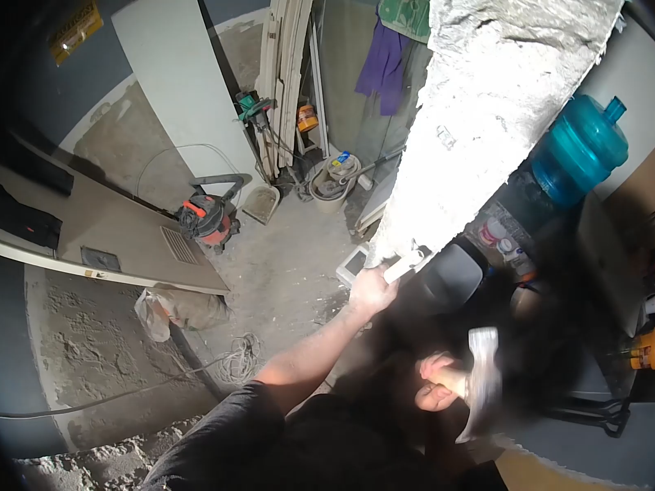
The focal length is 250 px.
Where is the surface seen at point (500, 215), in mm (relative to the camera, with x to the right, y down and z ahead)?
(545, -103, 656)

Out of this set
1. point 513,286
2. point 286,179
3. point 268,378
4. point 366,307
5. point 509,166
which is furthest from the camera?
point 286,179

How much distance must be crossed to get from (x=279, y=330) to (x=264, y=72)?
5.356 feet

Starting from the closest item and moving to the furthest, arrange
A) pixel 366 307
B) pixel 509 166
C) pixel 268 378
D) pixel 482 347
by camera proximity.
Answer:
1. pixel 482 347
2. pixel 509 166
3. pixel 268 378
4. pixel 366 307

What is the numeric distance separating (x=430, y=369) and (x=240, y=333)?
1.413m

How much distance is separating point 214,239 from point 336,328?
1454 millimetres

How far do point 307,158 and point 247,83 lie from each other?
0.816 m

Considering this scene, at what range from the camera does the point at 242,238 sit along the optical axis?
5.703 ft

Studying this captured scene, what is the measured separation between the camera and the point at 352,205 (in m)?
1.817

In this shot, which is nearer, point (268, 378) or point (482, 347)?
point (482, 347)

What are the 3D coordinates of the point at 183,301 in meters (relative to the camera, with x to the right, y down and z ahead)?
(-0.712, 0.261, 1.072)

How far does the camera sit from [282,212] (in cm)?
183.2

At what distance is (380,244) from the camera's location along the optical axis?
58.0 cm

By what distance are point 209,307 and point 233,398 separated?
1221mm

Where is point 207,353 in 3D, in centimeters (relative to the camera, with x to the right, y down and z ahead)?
(-83.8, 72.0, 147.1)

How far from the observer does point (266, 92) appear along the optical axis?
1354mm

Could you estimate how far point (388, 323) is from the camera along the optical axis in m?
1.458

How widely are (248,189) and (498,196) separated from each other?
171.9cm

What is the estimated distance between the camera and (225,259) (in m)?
1.700

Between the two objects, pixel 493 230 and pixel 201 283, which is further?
pixel 201 283

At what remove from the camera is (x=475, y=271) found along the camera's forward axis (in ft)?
3.625

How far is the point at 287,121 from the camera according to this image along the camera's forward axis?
5.424ft
